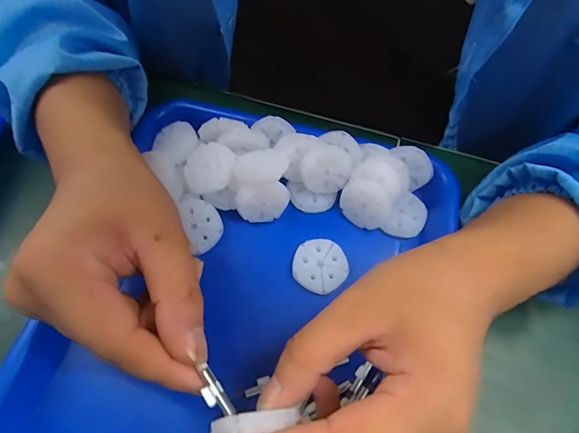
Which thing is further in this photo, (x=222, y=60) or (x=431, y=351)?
(x=222, y=60)

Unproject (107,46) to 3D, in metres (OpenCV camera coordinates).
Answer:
(-0.128, -0.120, 0.283)

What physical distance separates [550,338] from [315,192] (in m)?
0.195

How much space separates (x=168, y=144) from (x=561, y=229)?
264mm

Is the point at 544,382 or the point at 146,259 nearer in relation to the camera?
the point at 146,259

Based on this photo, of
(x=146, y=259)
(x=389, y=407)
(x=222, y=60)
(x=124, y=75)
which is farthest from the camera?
(x=222, y=60)

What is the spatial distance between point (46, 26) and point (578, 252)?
365 millimetres

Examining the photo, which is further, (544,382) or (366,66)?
(366,66)

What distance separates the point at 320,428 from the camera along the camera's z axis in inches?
5.91

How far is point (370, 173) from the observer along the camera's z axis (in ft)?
0.944

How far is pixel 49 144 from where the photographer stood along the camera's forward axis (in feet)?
0.828

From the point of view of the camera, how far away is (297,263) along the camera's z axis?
11.18 inches

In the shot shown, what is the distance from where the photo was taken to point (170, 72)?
0.370 meters

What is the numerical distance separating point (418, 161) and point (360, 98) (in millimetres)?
135

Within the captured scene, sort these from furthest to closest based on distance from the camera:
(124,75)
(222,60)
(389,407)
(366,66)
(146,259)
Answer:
(366,66) > (222,60) > (124,75) > (146,259) > (389,407)

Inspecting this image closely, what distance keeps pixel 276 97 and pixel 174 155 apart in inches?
5.73

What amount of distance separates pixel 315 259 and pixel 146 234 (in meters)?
0.130

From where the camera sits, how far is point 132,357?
167 millimetres

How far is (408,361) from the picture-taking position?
0.534 ft

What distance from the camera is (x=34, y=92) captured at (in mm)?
251

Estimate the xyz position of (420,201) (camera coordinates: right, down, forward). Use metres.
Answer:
(0.099, -0.011, 0.307)

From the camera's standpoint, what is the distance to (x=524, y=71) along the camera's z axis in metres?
0.275

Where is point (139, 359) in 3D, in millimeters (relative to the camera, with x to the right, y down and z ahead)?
(-63, 60, 169)
